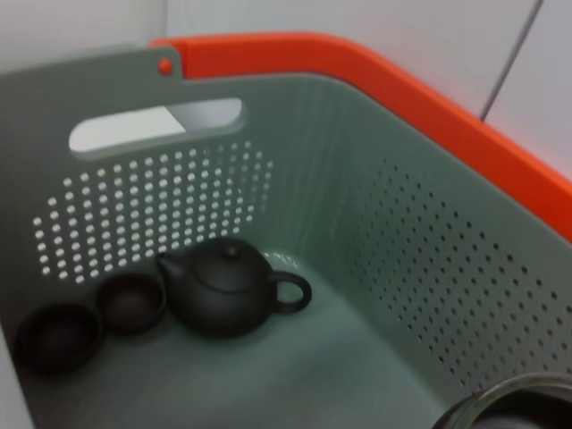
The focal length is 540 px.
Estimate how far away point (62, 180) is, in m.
0.314
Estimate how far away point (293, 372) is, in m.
0.382
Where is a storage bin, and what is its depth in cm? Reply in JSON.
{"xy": [425, 230], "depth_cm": 34.6}
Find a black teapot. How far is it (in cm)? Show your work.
Location: (221, 285)
Edges: (168, 303), (280, 271)
Size in pixels = √((280 − 168)² + (303 − 271)²) = 116 px
Physical size ≈ 8.2 cm
Distance from the camera = focal length × physical size / size in pixels = 540 × 8.2 / 116 = 38.2 cm
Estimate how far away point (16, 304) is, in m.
0.341
